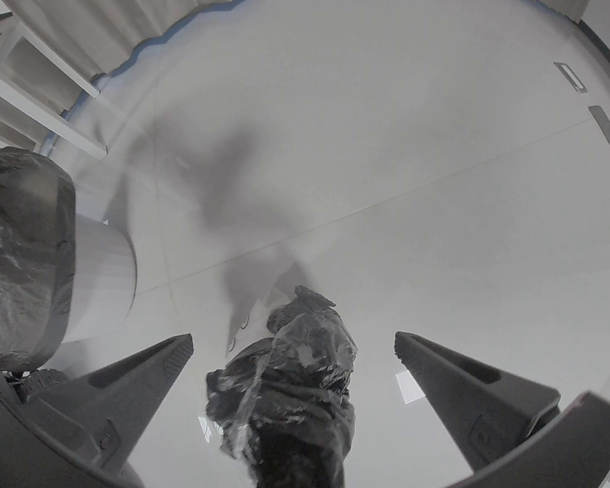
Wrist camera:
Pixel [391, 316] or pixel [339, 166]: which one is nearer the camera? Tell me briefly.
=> Comparing pixel [391, 316] and pixel [339, 166], the smaller distance from the camera belongs to pixel [391, 316].
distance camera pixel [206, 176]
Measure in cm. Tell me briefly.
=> From the viewpoint of this photo, pixel [206, 176] is 28.5 centimetres away.
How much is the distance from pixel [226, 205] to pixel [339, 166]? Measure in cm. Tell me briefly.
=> A string stretched from pixel [226, 205] to pixel [339, 166] would measure 15.9 centimetres.
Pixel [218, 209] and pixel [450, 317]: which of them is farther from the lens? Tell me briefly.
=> From the camera's viewpoint, the farther of pixel [218, 209] and pixel [450, 317] is pixel [218, 209].
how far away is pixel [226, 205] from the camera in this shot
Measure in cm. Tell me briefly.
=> Along the camera's viewing axis, pixel [226, 205] is 27.2 centimetres out.
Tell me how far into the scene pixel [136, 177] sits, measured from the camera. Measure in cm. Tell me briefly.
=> In camera coordinates, pixel [136, 177] has a depth of 31.0 centimetres.
